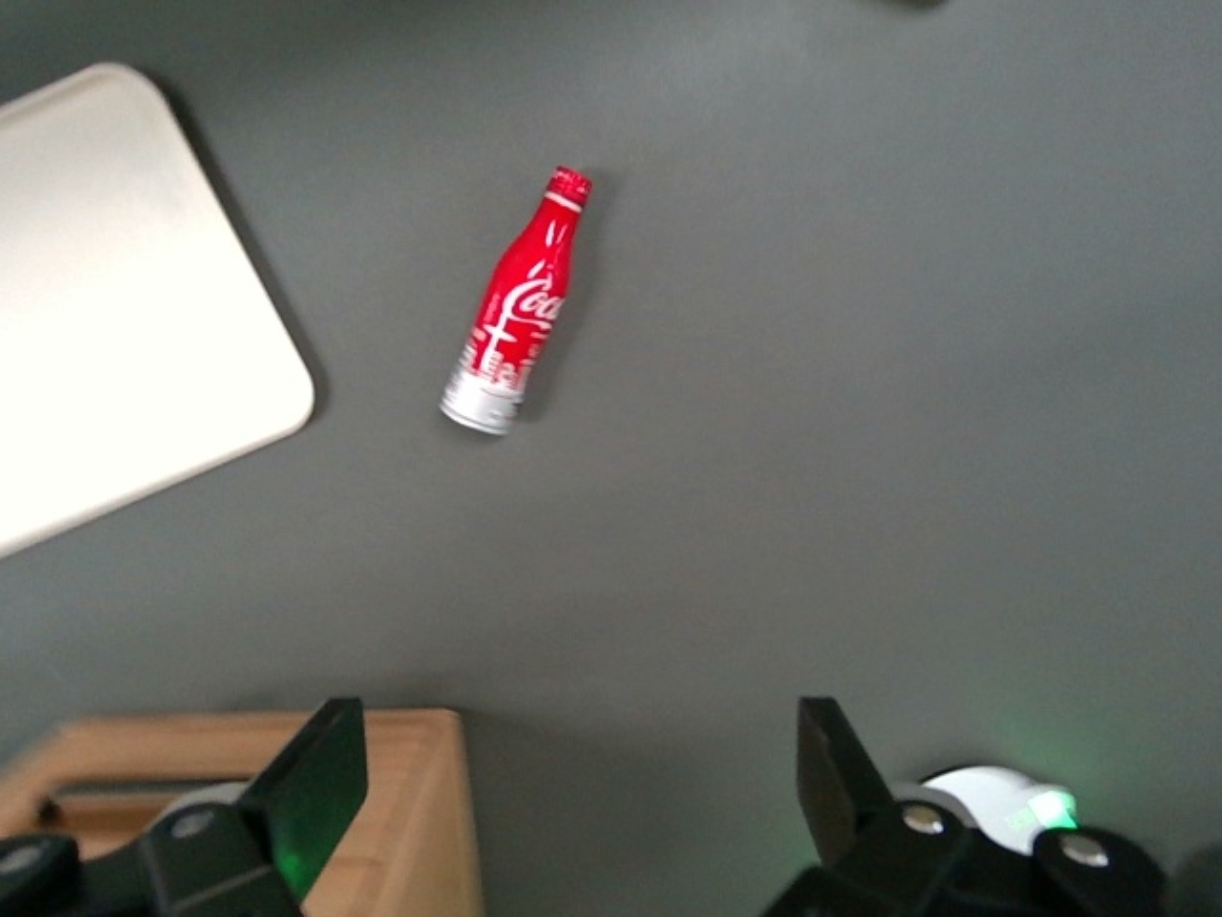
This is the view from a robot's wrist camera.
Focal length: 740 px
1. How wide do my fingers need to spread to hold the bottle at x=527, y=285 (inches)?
1.9
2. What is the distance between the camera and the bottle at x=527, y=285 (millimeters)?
493
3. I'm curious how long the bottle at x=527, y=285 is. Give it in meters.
0.187
